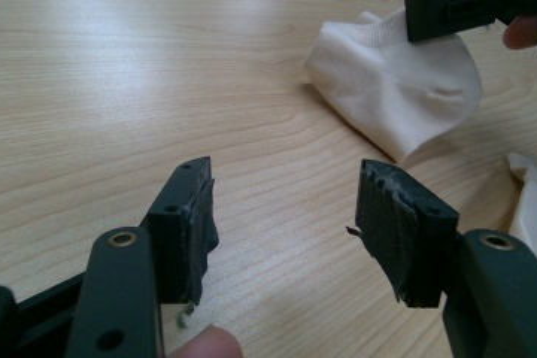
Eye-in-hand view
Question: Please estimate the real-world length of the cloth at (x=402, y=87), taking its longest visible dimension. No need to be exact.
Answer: Roughly 8 centimetres.

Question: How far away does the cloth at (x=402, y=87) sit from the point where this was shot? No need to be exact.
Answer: 18 centimetres from the camera.

